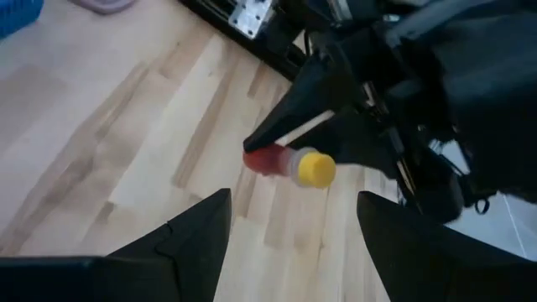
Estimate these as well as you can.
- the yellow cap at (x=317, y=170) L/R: right
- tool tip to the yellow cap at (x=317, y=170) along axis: 1.5 centimetres
